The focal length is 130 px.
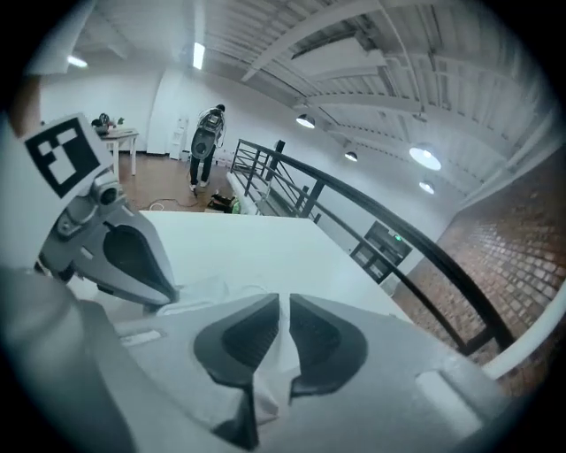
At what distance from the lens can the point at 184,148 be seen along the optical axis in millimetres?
3145

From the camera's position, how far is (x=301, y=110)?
12.949 ft

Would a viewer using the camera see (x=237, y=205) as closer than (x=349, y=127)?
Yes

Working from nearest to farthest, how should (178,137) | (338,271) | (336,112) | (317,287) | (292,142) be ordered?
1. (317,287)
2. (338,271)
3. (178,137)
4. (336,112)
5. (292,142)

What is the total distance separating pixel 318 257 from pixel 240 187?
2502 millimetres

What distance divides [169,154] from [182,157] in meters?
0.547

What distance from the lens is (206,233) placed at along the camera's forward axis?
0.982ft

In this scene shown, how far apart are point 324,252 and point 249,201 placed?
191.0cm

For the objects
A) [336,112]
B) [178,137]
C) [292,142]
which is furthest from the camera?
[292,142]

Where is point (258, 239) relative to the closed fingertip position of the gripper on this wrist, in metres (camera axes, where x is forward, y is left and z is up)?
(0.259, 0.062, 0.016)

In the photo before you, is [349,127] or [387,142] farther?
[349,127]

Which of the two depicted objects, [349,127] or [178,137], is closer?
[178,137]

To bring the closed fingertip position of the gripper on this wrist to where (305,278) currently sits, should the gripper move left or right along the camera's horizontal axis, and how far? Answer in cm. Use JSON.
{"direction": "right", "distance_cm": 6.0}

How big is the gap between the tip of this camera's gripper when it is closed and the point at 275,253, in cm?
24.0

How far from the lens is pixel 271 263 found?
31.1 cm

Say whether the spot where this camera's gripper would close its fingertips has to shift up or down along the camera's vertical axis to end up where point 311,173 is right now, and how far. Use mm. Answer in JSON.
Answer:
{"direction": "up", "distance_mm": 491}

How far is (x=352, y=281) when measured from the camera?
14.24 inches

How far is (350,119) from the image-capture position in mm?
3419

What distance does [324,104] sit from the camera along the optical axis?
9.087 feet

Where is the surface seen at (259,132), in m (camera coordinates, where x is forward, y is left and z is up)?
(3.944, 0.810, 3.178)

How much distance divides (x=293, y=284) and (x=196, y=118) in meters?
4.827

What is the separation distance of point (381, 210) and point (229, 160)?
14.862 ft

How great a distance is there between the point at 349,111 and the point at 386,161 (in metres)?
2.763

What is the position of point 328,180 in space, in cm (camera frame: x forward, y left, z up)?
(92.4, -33.0, 33.8)

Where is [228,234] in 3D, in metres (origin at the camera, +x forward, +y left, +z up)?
(0.330, 0.142, -0.020)

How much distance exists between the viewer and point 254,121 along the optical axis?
3663 millimetres

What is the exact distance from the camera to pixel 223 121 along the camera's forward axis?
1638mm
